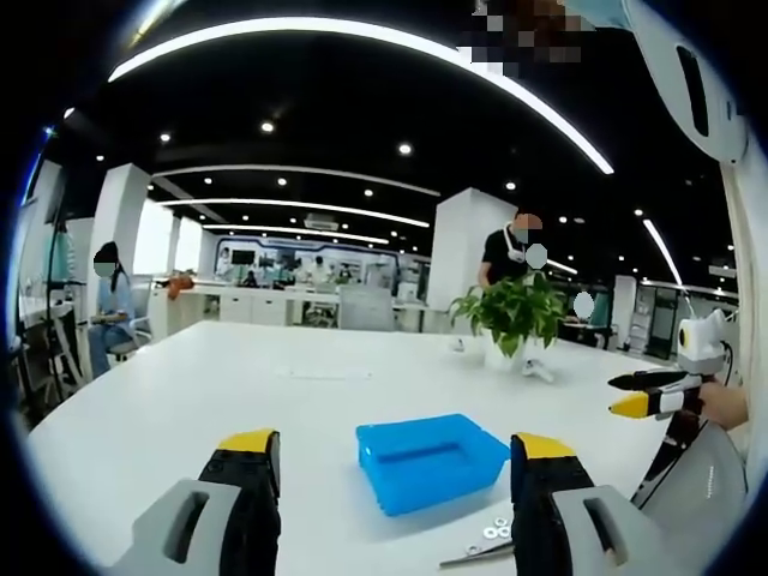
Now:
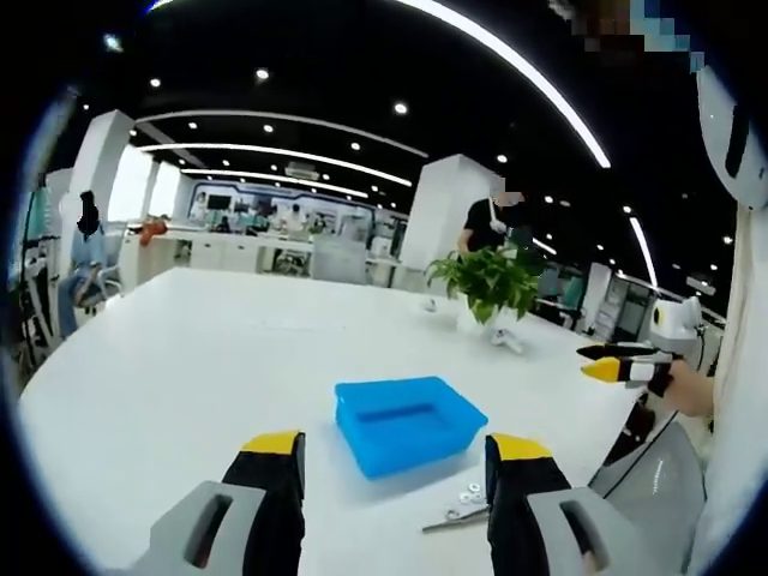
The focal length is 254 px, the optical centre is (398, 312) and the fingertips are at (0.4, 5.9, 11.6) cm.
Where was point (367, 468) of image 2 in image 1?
[388, 506]
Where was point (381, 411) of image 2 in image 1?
[403, 451]
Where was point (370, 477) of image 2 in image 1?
[391, 514]
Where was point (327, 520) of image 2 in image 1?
[344, 553]
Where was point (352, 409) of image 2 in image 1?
[373, 451]
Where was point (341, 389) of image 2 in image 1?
[362, 431]
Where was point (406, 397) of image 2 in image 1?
[429, 437]
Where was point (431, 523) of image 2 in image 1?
[451, 559]
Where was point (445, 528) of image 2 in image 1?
[465, 563]
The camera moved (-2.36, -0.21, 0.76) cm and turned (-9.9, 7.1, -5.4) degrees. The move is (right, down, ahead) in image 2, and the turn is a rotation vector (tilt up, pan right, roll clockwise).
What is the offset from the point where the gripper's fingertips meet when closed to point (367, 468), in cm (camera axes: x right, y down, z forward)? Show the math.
Same point in image 1: (388, 506)
Lens distortion: too large to triangulate
Estimated depth ≈ 22.1 cm
Right of the camera ≈ -3.1 cm
Down from the camera ≈ 15.8 cm
From the fingertips = (right, down, depth) - fingertips = (-3.1, 15.8, 22.1) - (0.4, 5.9, 11.6) = (-3.5, 9.9, 10.5) cm
Is that point where the fingertips would close? no
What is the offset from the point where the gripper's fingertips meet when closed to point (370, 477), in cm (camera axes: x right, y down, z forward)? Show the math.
Same point in image 1: (391, 514)
Lens distortion: too large to triangulate
Estimated depth ≈ 22.5 cm
Right of the camera ≈ -3.0 cm
Down from the camera ≈ 17.3 cm
From the fingertips = (right, down, depth) - fingertips = (-3.0, 17.3, 22.5) - (0.4, 5.9, 11.6) = (-3.4, 11.4, 10.9) cm
Is that point where the fingertips would close? no
